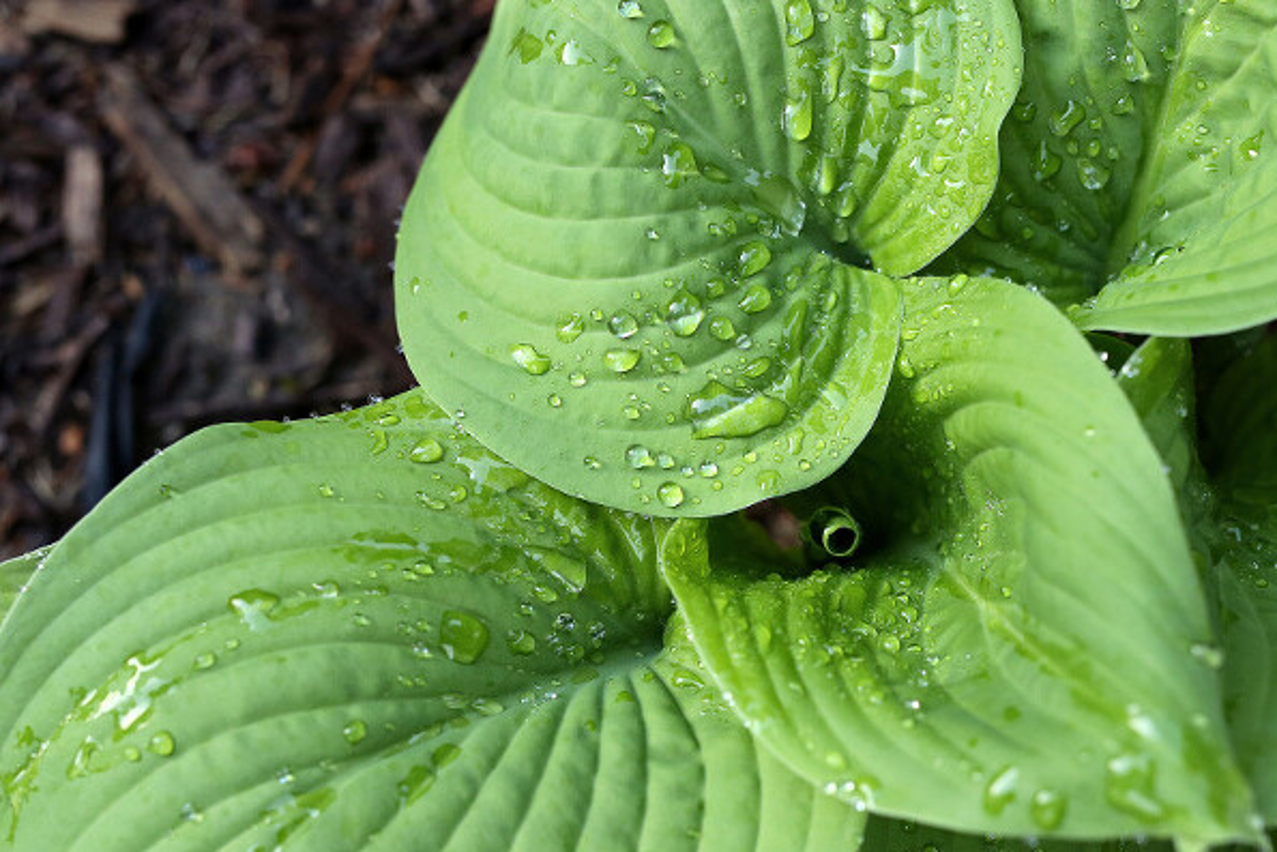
Please report the distance between the lens and the green leaf @ column 986, row 604. Reply in plain English.
Maybe 0.432 m.

At what distance from the camera does the spot at pixel column 554, row 561 appear? Reply in plain English.
Roughly 0.479 m from the viewpoint.

the camera and the spot at pixel column 1224, row 805 more than 0.2 m apart? Write 1 for yes and 0 for no.
1

How far away does the spot at pixel column 1155, row 389 sit from the point where this was shot? Reply in plain English.
The spot at pixel column 1155, row 389 sits about 0.433 m away.

